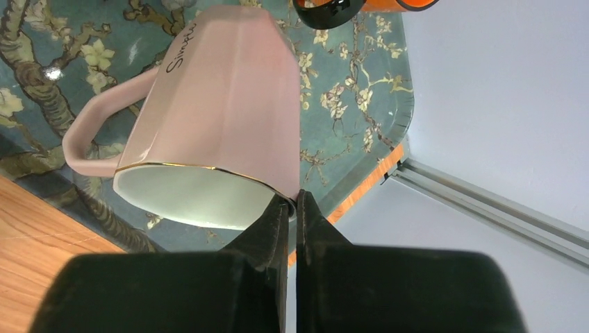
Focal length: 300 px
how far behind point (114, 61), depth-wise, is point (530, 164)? 0.139 meters
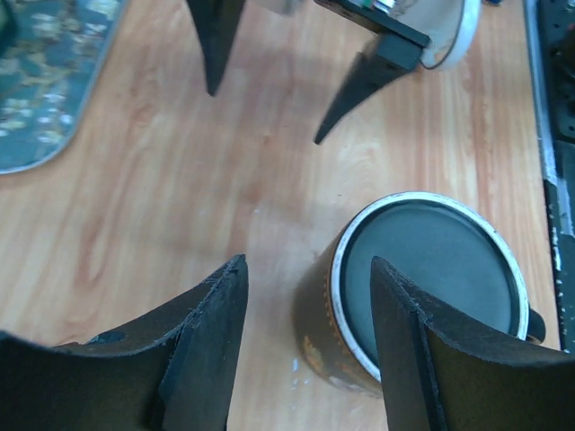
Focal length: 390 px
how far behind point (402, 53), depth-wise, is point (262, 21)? 0.191 meters
